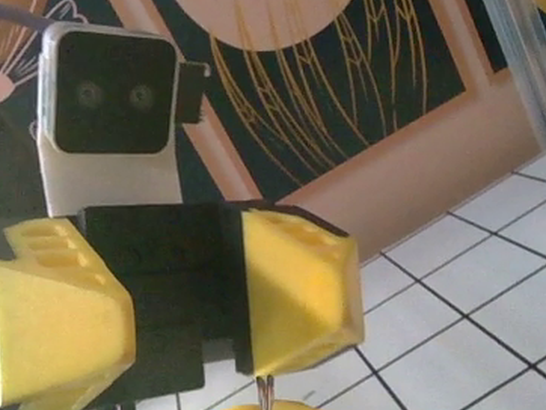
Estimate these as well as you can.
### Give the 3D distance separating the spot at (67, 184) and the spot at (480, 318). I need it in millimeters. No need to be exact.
445

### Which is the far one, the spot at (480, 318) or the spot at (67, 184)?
spot at (480, 318)

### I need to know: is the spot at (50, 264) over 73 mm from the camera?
Yes

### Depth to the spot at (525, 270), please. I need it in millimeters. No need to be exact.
578

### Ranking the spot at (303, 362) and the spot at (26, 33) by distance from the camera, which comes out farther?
spot at (26, 33)

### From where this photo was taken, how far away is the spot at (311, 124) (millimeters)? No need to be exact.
762

